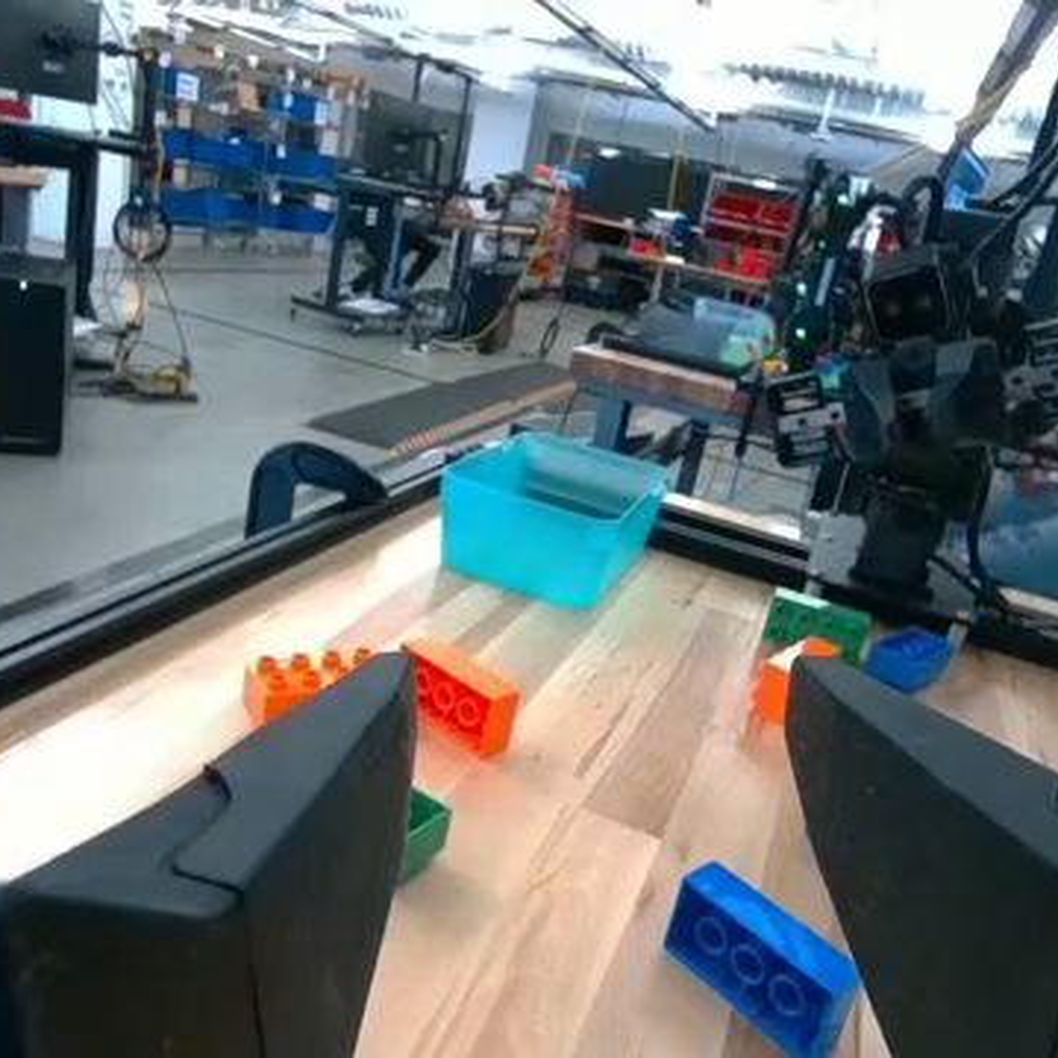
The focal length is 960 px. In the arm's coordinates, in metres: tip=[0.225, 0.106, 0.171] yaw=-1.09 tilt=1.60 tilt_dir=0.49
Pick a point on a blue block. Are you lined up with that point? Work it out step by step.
Blue block: at (745, 944)
Going straight down, the gripper lands: below the picture
Gap right in the picture ≈ 0.094 m
Gap up in the picture ≈ 0.167 m
Picture right, in the arm's axes = (cos(yaw), sin(yaw)) = (cos(-1.09), sin(-1.09)) = (0.462, -0.887)
Picture up, in the arm's axes = (-sin(yaw), cos(yaw)) = (0.887, 0.462)
Move = gap right * picture right + gap up * picture up = 0.094 * (0.462, -0.887) + 0.167 * (0.887, 0.462) = (0.192, -0.006) m
Goal = tip + move = (0.225, 0.106) + (0.192, -0.006) = (0.417, 0.100) m
Distance to move = sqrt(0.192^2 + (-0.006)^2) = 0.192 m
Lined up (within 0.02 m)? 0.192 >= 0.02, so no
